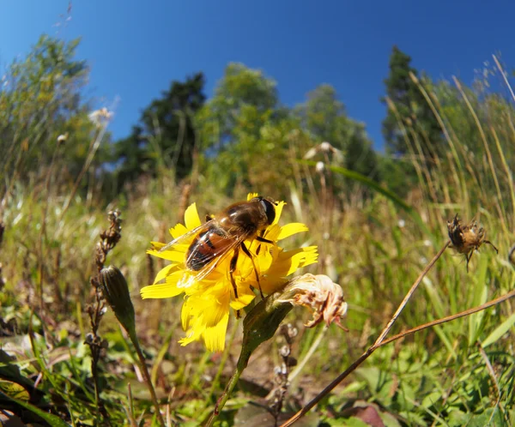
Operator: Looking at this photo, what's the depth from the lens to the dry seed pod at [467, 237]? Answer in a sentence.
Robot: Relative to the camera, the dry seed pod at [467, 237] sits at a depth of 13.5 cm.
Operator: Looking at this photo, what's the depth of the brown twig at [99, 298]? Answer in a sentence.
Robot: Relative to the camera, the brown twig at [99, 298] sits at a depth of 15.3 cm.
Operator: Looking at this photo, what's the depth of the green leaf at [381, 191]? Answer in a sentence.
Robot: Relative to the camera, the green leaf at [381, 191] sits at a depth of 21.9 cm.
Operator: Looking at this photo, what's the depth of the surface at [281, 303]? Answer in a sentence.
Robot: Relative to the camera, the surface at [281, 303] sits at a depth of 12.9 cm.
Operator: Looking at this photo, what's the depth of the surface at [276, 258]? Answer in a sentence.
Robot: Relative to the camera, the surface at [276, 258] sits at a depth of 14.8 cm.
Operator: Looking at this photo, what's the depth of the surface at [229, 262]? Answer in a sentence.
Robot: Relative to the camera, the surface at [229, 262] sits at a depth of 15.5 cm.
